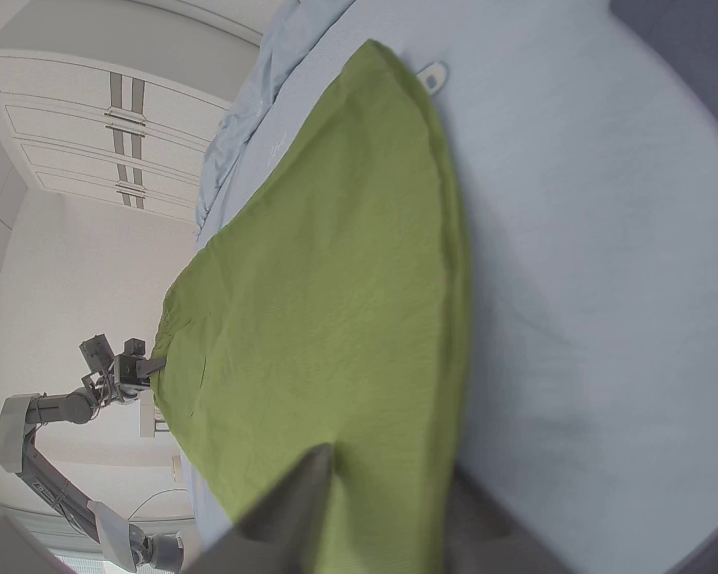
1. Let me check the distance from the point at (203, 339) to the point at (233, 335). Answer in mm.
It comes to 98 mm.
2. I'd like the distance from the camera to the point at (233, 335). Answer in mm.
It's 180 mm away.
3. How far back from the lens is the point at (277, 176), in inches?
About 6.8 in from the camera.
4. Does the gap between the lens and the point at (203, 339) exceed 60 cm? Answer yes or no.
No
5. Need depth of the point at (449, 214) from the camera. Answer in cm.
It's about 8.4 cm away.
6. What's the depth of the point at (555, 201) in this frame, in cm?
Maybe 6.4 cm.
